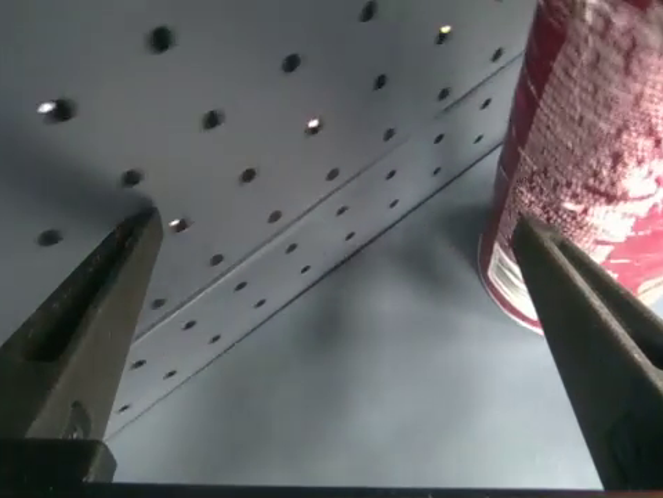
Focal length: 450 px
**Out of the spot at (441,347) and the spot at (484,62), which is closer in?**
the spot at (484,62)

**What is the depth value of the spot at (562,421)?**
approx. 17.7 centimeters

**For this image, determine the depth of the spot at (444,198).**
approx. 22.1 centimeters

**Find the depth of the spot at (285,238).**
approx. 17.0 centimeters

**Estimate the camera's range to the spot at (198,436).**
approx. 19.1 centimeters

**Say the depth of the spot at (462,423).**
approx. 17.8 centimeters

